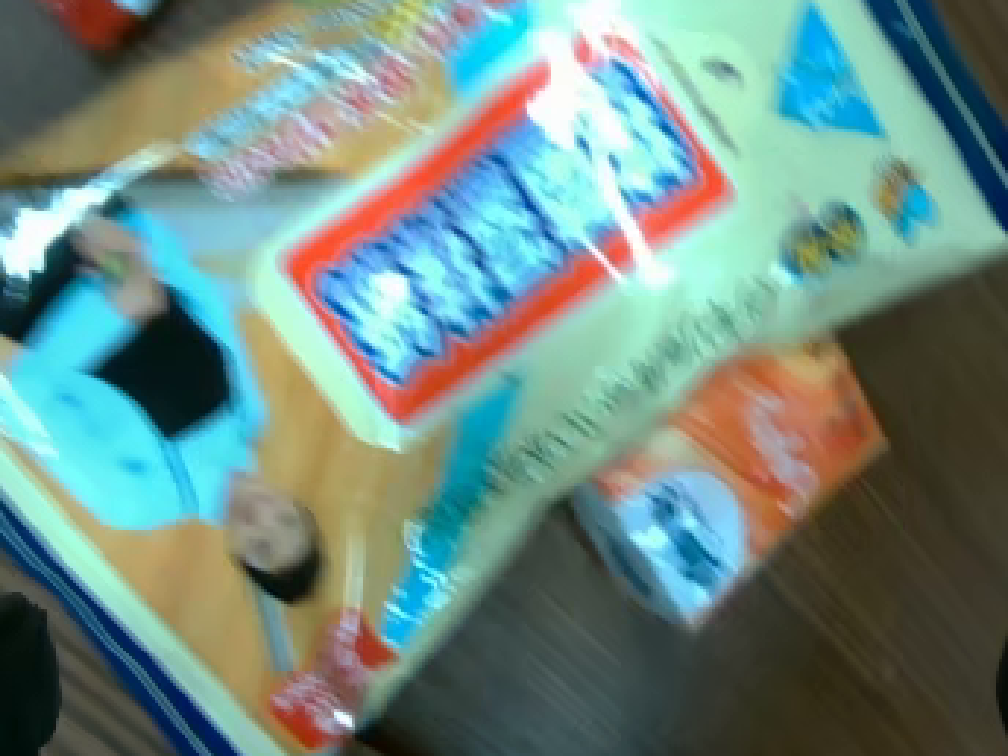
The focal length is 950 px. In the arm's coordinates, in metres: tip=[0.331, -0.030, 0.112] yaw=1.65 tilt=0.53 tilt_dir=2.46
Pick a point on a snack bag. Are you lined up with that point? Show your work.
Snack bag: pixel (271, 335)
Spot straight below the gripper: (332, 445)
Gap right in the image ≈ -0.011 m
Gap up in the image ≈ 0.021 m
Image right, in the arm's axes = (cos(yaw), sin(yaw)) = (cos(1.65), sin(1.65)) = (-0.079, 0.997)
Image up, in the arm's axes = (-sin(yaw), cos(yaw)) = (-0.997, -0.079)
Move = gap right · image right + gap up · image up = -0.011 · (-0.079, 0.997) + 0.021 · (-0.997, -0.079) = (-0.020, -0.013) m
Goal = tip + move = (0.331, -0.030) + (-0.020, -0.013) = (0.311, -0.043) m
Length of the move = √((-0.020)² + (-0.013)²) = 0.024 m
Lined up (within 0.02 m)? 0.024 ≥ 0.02, so no
